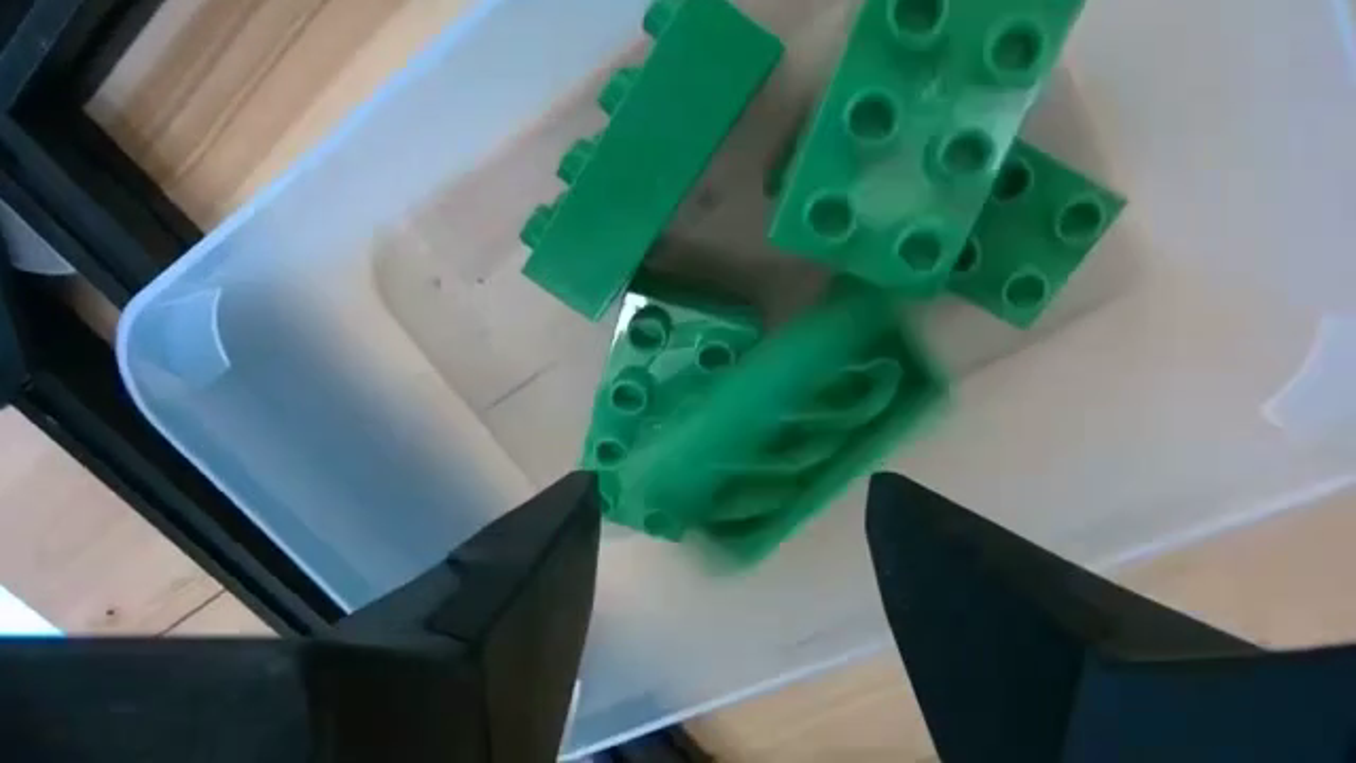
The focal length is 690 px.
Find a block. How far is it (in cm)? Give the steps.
Location: (948, 60)
Edges: (833, 75), (1000, 158)
Apparent span = √((1000 - 833)² + (158 - 75)²) = 186 px
True span ≈ 2.9 cm
Distance from the camera = focal length · true span / apparent span = 690 · 2.9 / 186 = 10.8 cm
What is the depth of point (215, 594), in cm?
24.0
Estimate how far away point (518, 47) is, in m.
0.139
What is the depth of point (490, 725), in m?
0.062
